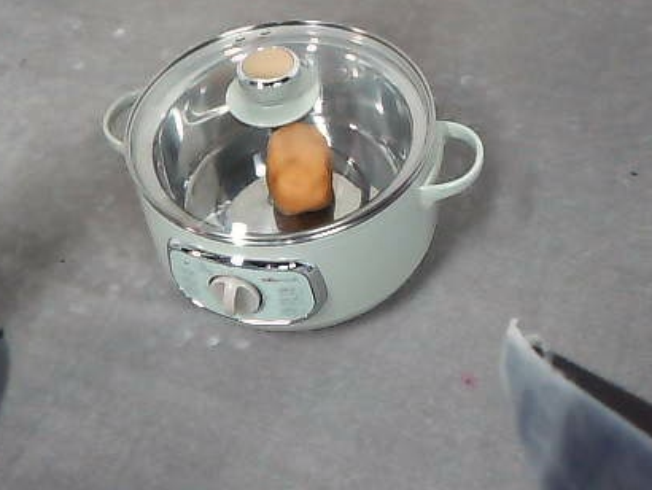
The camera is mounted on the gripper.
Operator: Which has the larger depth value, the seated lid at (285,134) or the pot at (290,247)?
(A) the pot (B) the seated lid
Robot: (B)
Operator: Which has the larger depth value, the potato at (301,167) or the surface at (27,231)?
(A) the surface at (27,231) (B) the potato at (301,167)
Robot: (A)
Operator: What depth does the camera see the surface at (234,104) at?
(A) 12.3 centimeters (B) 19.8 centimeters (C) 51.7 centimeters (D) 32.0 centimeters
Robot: (C)
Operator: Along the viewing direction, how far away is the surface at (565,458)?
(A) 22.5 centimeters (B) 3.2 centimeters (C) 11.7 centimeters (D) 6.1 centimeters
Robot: (C)
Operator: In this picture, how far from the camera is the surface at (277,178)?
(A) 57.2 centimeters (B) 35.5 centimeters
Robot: (A)
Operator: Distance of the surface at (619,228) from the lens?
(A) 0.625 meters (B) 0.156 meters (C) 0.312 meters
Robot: (A)
